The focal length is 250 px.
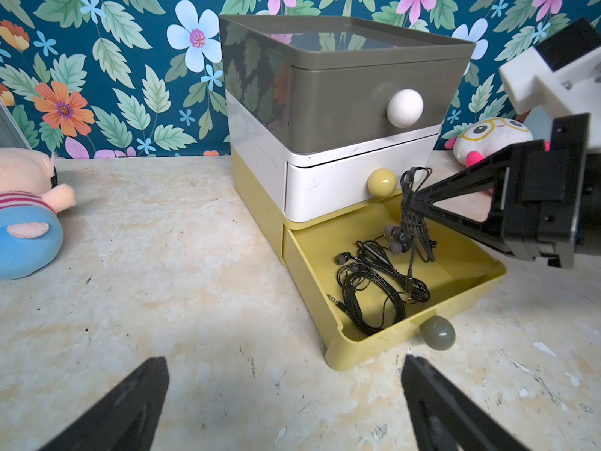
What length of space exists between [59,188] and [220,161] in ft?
0.804

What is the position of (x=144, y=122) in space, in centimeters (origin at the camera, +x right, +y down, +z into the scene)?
(-29.7, -18.3, 46.7)

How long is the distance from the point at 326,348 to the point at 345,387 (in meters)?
0.034

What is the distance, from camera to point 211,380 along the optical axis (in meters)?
0.220

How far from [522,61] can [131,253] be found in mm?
407

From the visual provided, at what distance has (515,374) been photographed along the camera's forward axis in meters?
0.252

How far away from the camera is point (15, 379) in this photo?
0.667 feet

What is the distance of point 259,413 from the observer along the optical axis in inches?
8.13

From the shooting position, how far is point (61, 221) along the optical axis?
1.094 feet

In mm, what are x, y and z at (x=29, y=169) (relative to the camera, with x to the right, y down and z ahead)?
(-329, -64, 291)

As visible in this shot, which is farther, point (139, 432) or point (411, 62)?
point (411, 62)

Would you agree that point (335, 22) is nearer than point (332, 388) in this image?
No

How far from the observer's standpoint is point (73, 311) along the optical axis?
24.9 cm

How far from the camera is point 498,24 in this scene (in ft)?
1.642

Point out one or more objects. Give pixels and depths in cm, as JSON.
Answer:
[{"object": "bottom drawer", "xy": [363, 348], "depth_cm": 20.5}]

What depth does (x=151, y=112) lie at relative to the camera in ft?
1.508

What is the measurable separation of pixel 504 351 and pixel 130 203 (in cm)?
50.4

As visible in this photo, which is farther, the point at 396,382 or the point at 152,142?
the point at 152,142
